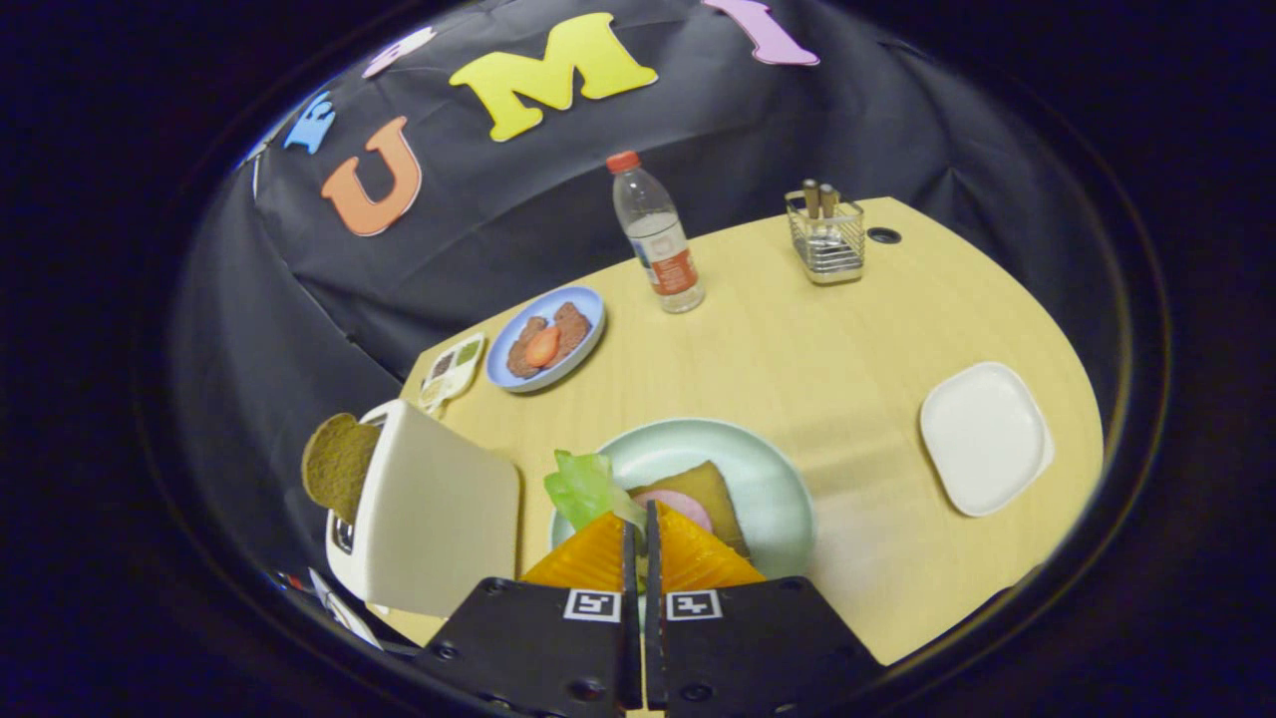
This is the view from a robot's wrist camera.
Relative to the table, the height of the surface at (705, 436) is 1.7cm.
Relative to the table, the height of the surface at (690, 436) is 1.5cm.
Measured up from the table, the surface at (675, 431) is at 1.8cm.
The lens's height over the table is 25.5cm.
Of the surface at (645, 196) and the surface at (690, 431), the surface at (645, 196) is higher.
